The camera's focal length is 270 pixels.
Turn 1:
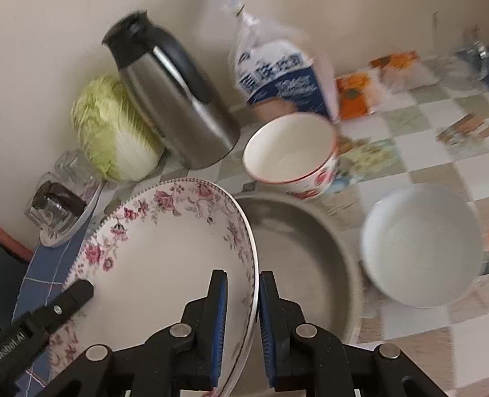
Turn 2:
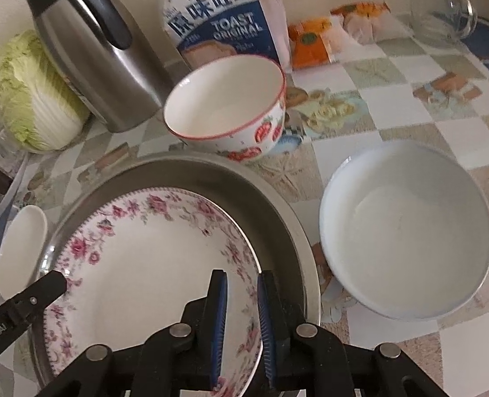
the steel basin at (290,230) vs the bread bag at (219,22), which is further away The bread bag
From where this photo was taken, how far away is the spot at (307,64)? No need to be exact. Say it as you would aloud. Thirty centimetres
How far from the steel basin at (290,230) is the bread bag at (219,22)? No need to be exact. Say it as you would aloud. Twenty-four centimetres
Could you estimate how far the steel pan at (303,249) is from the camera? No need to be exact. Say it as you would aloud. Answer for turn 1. Twenty-six centimetres
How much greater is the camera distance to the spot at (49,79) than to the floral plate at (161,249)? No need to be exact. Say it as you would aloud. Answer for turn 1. Twenty-eight centimetres
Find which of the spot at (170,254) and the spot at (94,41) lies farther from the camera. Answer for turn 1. The spot at (94,41)
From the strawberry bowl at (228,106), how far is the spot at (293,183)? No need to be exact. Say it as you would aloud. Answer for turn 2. Twelve centimetres
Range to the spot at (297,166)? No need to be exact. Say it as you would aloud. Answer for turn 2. Twenty-four centimetres
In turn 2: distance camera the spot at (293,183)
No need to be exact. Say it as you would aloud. Twenty-three centimetres
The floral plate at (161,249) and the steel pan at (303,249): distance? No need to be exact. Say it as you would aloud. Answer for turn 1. Thirteen centimetres
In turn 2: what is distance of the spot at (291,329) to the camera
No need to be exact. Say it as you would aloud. Eight centimetres
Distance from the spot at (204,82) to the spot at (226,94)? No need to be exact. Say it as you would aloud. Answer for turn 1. Twenty-one centimetres
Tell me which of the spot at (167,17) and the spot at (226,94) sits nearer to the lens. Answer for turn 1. The spot at (167,17)
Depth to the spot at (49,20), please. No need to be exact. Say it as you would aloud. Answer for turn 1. Thirty-seven centimetres
